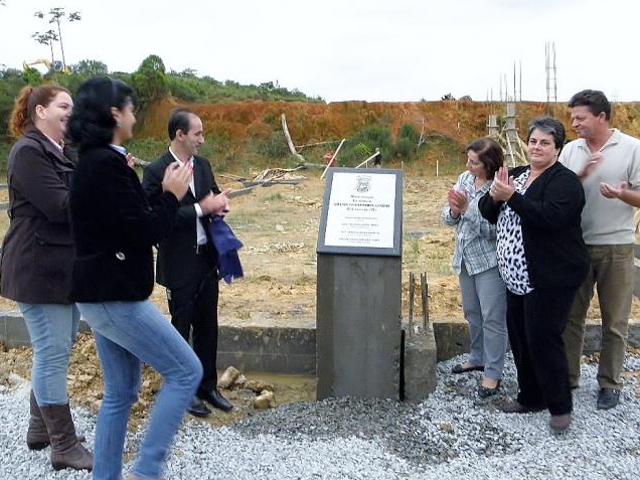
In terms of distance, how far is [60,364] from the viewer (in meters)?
3.47

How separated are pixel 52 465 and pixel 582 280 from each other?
316 centimetres

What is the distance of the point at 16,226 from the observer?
11.5 ft

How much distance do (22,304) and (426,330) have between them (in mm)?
2663

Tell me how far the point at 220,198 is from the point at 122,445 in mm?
1503

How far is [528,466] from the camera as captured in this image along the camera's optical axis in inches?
137

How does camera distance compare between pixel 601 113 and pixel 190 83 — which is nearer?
pixel 601 113

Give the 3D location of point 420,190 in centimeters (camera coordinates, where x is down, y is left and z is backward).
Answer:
(-165, -336, -2161)

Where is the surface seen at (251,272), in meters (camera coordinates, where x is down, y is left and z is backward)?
(0.44, 0.94, -8.87)

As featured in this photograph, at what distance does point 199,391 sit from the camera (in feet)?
14.6

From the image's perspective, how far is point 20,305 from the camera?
3.46 metres

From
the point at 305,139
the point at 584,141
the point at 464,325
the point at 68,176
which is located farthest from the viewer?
the point at 305,139

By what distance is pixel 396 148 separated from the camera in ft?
106

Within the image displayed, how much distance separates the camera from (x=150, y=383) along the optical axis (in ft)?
15.2

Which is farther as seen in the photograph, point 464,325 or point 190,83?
point 190,83

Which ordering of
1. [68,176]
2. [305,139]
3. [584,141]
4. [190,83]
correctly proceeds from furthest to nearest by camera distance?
[190,83] → [305,139] → [584,141] → [68,176]

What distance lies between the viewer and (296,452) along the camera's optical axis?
3.69 metres

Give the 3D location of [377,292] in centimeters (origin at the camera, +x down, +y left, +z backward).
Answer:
(35, -38, -427)

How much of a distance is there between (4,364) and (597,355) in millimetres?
4644

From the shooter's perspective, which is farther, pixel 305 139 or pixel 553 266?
pixel 305 139

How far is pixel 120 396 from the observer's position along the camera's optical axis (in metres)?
2.96

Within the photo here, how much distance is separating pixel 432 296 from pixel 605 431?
10.00ft

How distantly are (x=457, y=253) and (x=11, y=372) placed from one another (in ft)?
11.4
